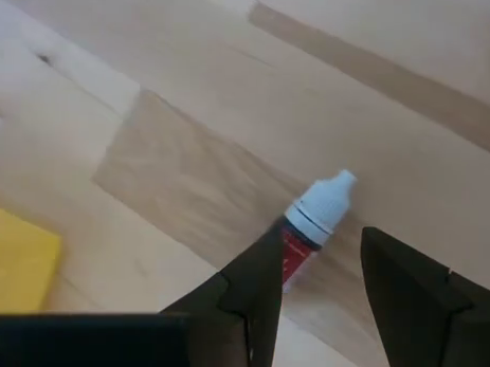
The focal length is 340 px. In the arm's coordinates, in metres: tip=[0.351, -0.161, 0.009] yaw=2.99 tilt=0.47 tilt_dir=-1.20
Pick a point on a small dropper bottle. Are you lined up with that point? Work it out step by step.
Small dropper bottle: at (311, 221)
Spot straight below the gripper: (330, 238)
Offset right in the picture ~ -0.006 m
Offset up in the picture ~ 0.006 m
Picture right, in the arm's axes = (cos(yaw), sin(yaw)) = (cos(2.99), sin(2.99)) = (-0.989, 0.151)
Picture up, in the arm's axes = (-sin(yaw), cos(yaw)) = (-0.151, -0.989)
Move = offset right * picture right + offset up * picture up = -0.006 * (-0.989, 0.151) + 0.006 * (-0.151, -0.989) = (0.005, -0.007) m
Goal = tip + move = (0.351, -0.161) + (0.005, -0.007) = (0.356, -0.168) m
Length of the move = sqrt(0.005**2 + (-0.007)**2) = 0.009 m
Lined up (within 0.02 m)? 0.009 < 0.02, so yes
